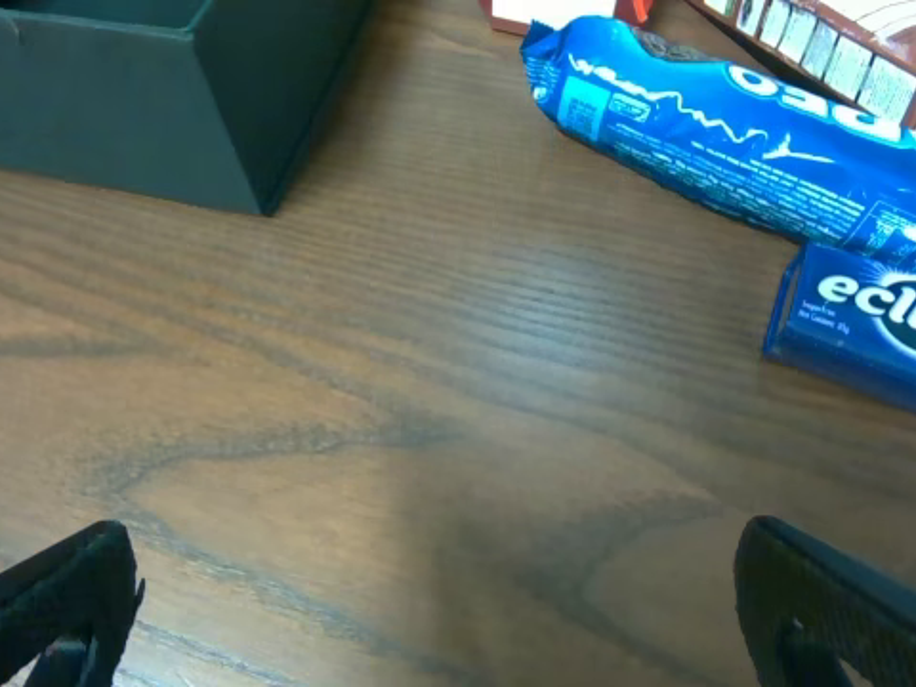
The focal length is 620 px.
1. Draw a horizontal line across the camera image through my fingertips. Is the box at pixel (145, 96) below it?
No.
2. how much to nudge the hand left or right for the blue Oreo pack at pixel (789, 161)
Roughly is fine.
Probably 117mm to the right.
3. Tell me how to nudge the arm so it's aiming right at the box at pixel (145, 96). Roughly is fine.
94mm to the left and 60mm up to line up with the box at pixel (145, 96).
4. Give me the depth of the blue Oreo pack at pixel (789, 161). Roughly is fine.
199mm.
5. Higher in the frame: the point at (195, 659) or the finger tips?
The finger tips are higher in the frame.
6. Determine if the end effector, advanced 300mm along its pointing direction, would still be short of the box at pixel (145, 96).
no
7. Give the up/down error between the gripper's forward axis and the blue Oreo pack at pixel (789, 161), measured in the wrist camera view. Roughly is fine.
42mm up.
